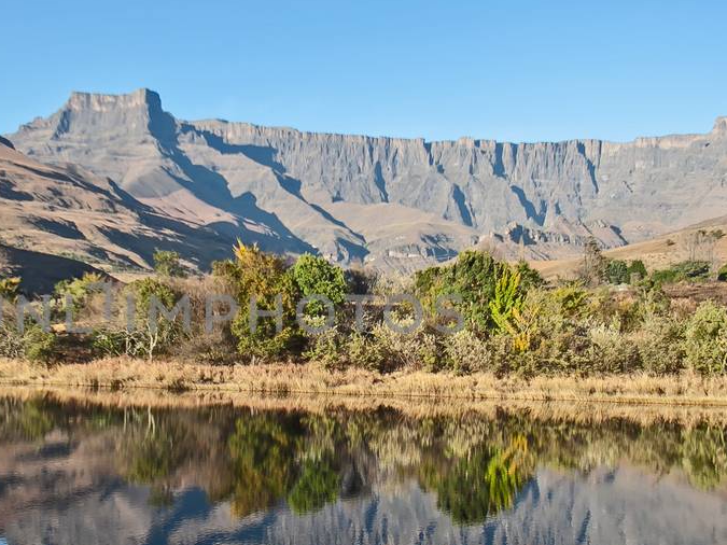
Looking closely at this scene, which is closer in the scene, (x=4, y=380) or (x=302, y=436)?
(x=302, y=436)

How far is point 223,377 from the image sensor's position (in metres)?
43.2

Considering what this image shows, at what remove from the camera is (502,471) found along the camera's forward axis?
2597 centimetres

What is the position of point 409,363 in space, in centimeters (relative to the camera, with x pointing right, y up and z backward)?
(171, -352, -4560)

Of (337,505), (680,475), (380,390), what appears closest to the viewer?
(337,505)

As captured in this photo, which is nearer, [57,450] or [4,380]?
[57,450]

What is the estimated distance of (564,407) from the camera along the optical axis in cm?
3931

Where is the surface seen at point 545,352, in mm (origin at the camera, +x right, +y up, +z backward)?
(6571, -2982, -44227)

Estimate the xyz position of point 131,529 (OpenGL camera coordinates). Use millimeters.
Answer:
(-3895, -4343, -19395)

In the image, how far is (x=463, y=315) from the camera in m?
48.4

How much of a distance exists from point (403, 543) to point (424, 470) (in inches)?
269

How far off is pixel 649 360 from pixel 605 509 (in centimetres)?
2370

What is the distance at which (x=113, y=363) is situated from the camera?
4430cm

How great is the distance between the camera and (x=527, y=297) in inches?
1872

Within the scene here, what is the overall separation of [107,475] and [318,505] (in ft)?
16.9

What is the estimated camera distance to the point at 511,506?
72.6 ft

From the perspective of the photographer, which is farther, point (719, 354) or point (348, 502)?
point (719, 354)

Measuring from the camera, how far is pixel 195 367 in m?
44.1

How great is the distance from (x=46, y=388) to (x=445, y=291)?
1835cm

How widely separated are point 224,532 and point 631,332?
102ft

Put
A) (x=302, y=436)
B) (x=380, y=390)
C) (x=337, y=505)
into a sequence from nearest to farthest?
(x=337, y=505), (x=302, y=436), (x=380, y=390)

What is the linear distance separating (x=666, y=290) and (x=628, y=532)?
50433 mm

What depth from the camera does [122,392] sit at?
41.0 metres
